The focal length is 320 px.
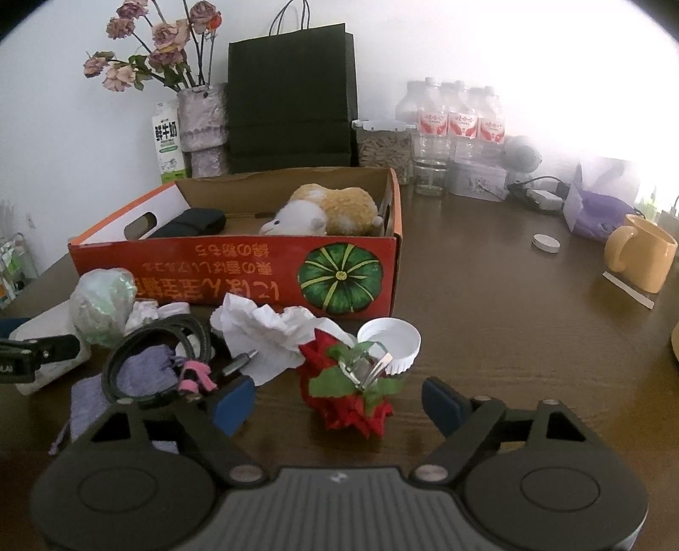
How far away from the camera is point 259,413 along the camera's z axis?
0.586 feet

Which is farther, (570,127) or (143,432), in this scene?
(570,127)

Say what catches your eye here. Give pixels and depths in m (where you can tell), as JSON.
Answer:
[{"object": "dark pouch", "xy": [191, 223], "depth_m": 0.357}, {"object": "brown desk", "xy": [488, 276], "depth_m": 0.300}, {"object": "white ribbed cap", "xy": [393, 343]}, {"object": "yellow mug", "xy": [641, 254]}, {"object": "dark paper bag", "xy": [291, 98], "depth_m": 0.499}, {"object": "red artificial flower", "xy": [344, 382], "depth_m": 0.128}]

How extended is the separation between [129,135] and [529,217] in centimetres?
104.8

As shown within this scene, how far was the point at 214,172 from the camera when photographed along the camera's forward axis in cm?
62.9

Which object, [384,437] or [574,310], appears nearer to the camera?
[384,437]

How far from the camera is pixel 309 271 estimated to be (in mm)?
220

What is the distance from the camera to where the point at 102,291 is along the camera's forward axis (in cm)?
19.6

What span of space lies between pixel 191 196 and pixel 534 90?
718 mm

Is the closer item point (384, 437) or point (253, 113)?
point (384, 437)

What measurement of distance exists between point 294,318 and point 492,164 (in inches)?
20.93

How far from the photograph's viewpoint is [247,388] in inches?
4.74

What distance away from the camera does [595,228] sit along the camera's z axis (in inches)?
14.93

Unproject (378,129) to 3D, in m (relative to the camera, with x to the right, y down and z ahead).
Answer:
(0.069, -0.323, 0.510)

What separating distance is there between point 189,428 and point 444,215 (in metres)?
0.449

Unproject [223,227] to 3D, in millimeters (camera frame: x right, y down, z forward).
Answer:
(-161, -107, 403)

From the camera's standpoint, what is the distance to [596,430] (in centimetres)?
14.8

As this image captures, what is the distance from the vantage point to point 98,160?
74.2 cm
